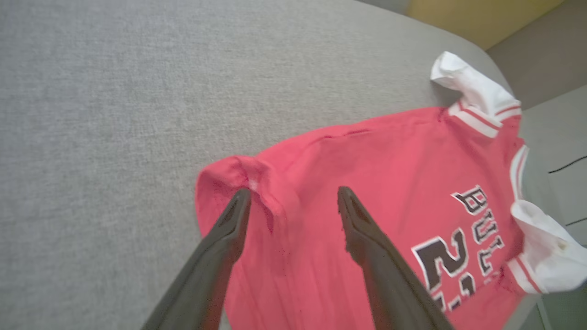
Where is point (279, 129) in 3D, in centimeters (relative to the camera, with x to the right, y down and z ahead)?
(-1.0, -3.3, 16.3)

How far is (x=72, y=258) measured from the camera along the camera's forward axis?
0.327 ft

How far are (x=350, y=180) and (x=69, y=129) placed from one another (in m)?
0.176

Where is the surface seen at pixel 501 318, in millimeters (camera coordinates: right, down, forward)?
(202, 141, 205)

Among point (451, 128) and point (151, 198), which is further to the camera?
point (451, 128)

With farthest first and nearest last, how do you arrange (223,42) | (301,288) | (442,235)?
(442,235), (223,42), (301,288)

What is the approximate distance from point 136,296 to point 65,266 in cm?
3.4

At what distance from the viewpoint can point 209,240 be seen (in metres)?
0.075

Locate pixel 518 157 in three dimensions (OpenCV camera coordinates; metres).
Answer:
(0.311, -0.023, 0.296)

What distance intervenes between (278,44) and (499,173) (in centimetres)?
30.3

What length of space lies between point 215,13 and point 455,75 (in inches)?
10.50

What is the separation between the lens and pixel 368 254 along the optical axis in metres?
0.074

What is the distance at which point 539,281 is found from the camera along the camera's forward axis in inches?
8.17

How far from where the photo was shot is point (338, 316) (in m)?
0.138

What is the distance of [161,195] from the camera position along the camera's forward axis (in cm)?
12.2

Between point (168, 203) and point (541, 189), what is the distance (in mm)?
557

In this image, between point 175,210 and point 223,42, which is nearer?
point 175,210

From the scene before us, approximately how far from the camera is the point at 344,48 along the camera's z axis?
0.737 ft

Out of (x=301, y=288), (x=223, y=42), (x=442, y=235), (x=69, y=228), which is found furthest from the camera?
(x=442, y=235)

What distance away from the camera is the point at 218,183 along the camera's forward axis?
0.426ft

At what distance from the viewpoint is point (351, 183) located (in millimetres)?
174

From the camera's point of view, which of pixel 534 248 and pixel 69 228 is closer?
pixel 69 228

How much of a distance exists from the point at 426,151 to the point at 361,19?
0.570 feet
